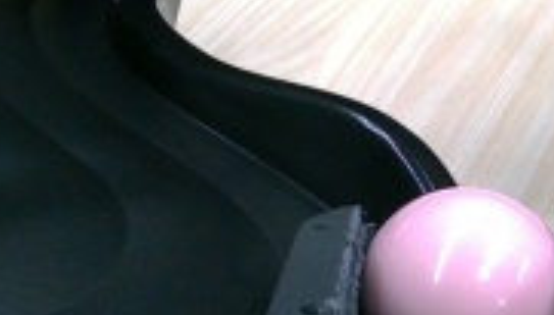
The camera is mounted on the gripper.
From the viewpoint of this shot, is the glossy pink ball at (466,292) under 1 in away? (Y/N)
N.

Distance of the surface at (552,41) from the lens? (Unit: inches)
The depth is 14 in.

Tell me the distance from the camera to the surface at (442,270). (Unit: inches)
The camera is 3 in from the surface at (442,270).

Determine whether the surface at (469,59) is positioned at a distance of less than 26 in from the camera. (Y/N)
Y.

